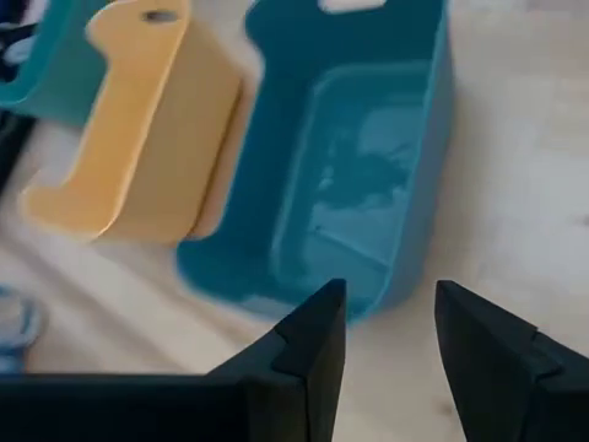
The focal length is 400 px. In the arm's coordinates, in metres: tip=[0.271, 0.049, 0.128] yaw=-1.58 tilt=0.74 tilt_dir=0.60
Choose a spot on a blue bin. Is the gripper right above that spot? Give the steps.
Blue bin: at (327, 219)
Going straight down, the gripper lands at: (484, 304)
Gap right in the image ≈ -0.107 m
Gap up in the image ≈ 0.061 m
Image right, in the arm's axes = (cos(yaw), sin(yaw)) = (cos(-1.58), sin(-1.58)) = (-0.009, -1.000)
Image up, in the arm's axes = (-sin(yaw), cos(yaw)) = (1.000, -0.009)
Move = gap right × image right + gap up × image up = -0.107 × (-0.009, -1.000) + 0.061 × (1.000, -0.009) = (0.062, 0.106) m
Goal = tip + move = (0.271, 0.049) + (0.062, 0.106) = (0.333, 0.155) m
Distance to move = √(0.062² + 0.106²) = 0.123 m
Lined up (within 0.02 m)? 0.123 ≥ 0.02, so no
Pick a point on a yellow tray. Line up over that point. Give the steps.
Yellow tray: at (128, 197)
Going straight down, the gripper lands at: (484, 304)
Gap right in the image ≈ -0.233 m
Gap up in the image ≈ 0.076 m
Image right, in the arm's axes = (cos(yaw), sin(yaw)) = (cos(-1.58), sin(-1.58)) = (-0.009, -1.000)
Image up, in the arm's axes = (-sin(yaw), cos(yaw)) = (1.000, -0.009)
Move = gap right × image right + gap up × image up = -0.233 × (-0.009, -1.000) + 0.076 × (1.000, -0.009) = (0.078, 0.232) m
Goal = tip + move = (0.271, 0.049) + (0.078, 0.232) = (0.349, 0.281) m
Distance to move = √(0.078² + 0.232²) = 0.245 m
Lined up before moving (within 0.02 m)? 0.245 ≥ 0.02, so no
